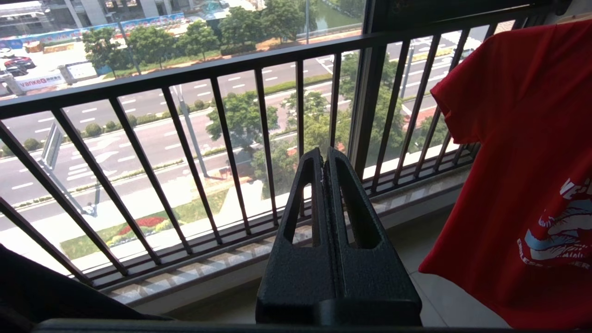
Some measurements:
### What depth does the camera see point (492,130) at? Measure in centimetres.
Approximately 47.5 centimetres.

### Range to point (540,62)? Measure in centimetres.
Its depth is about 40.9 centimetres.

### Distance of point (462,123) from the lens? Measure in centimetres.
Maybe 49.2 centimetres.

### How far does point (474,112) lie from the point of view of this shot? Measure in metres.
It's 0.478 metres away.

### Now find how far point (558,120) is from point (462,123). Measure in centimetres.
Roughly 12.1 centimetres in a straight line.

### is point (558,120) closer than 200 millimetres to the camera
no

